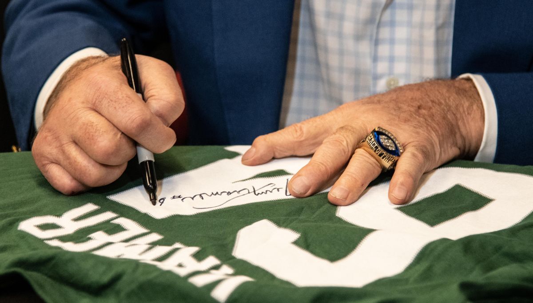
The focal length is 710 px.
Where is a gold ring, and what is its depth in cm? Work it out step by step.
Pixel: (382, 147)
Endpoints: (368, 133), (396, 161)
Size in the image = √((396 - 368)² + (161 - 133)²) = 40 px
True size ≈ 2.8 cm
Depth = focal length · true size / size in the image = 710 · 2.8 / 40 = 49.7 cm
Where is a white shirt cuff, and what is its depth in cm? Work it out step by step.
Pixel: (490, 118)
Endpoints: (479, 74), (491, 162)
Size in the image = √((491 - 479)² + (162 - 74)²) = 89 px
True size ≈ 7.3 cm
Depth = focal length · true size / size in the image = 710 · 7.3 / 89 = 58.2 cm
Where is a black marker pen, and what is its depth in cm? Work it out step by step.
Pixel: (141, 151)
Endpoints: (123, 37), (154, 204)
Size in the image = √((154 - 123)² + (204 - 37)²) = 170 px
True size ≈ 11.7 cm
Depth = focal length · true size / size in the image = 710 · 11.7 / 170 = 48.9 cm
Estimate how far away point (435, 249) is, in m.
0.39
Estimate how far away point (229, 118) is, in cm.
72.8
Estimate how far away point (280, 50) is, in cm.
69.0
